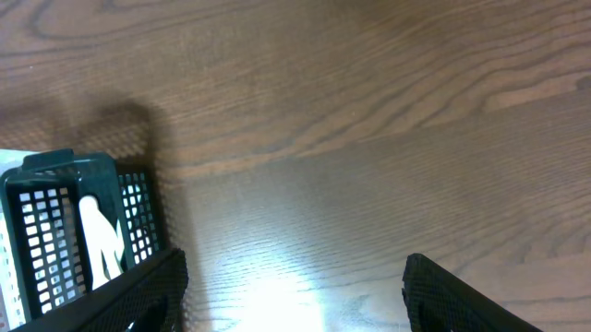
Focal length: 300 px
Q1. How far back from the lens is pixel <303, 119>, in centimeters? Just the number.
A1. 35.9

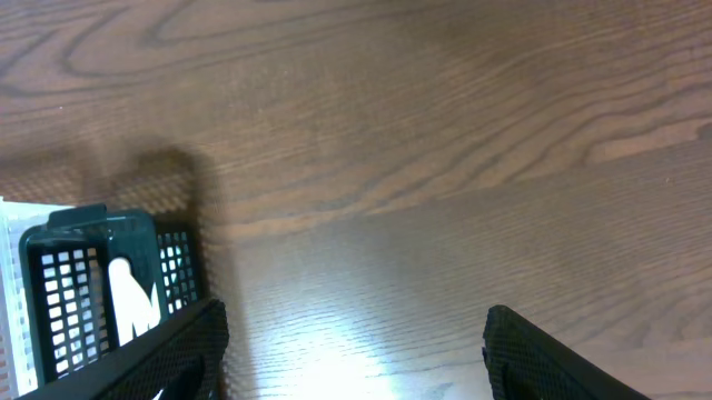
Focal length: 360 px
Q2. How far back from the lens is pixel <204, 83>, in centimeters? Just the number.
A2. 39.1

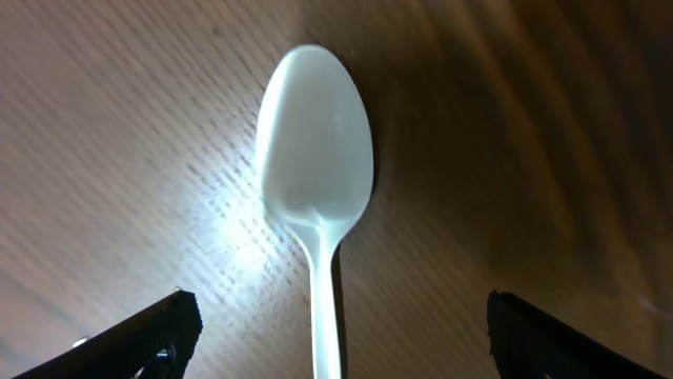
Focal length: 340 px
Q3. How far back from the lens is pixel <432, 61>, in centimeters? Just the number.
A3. 9.8

